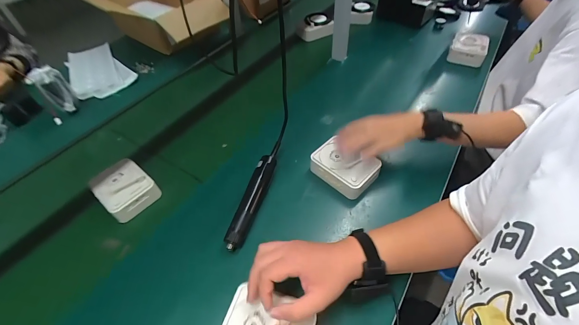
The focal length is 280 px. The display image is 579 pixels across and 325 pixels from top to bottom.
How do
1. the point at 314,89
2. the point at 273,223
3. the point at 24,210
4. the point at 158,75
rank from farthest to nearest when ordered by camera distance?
the point at 314,89 > the point at 158,75 > the point at 24,210 > the point at 273,223

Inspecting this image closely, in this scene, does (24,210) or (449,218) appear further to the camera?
(24,210)

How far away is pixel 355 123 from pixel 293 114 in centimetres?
56.7

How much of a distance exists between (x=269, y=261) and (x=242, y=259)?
0.143 metres

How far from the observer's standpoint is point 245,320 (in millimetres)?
403

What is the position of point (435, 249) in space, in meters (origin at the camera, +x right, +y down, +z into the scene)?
(0.224, 0.134, 0.430)

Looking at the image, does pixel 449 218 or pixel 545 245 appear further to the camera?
pixel 449 218

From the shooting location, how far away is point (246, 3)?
1248mm

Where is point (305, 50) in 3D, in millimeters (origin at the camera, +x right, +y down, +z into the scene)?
(59, -426, 1062)

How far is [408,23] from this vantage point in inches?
36.77

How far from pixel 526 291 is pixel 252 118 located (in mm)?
726

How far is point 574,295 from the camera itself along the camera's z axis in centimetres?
19.4

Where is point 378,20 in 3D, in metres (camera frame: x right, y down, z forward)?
(0.303, -0.482, 0.944)

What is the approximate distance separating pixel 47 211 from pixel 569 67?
1.212 meters

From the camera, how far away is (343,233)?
0.536m

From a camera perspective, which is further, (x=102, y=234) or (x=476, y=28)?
(x=476, y=28)

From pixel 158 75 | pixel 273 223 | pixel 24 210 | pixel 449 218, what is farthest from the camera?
pixel 158 75

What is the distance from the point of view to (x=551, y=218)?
0.784 ft

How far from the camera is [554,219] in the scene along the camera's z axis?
9.26 inches

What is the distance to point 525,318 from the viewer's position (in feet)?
0.730

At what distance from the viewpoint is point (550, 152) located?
0.271 m

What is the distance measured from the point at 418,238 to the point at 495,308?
0.602 feet

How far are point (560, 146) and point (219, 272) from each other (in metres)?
0.503
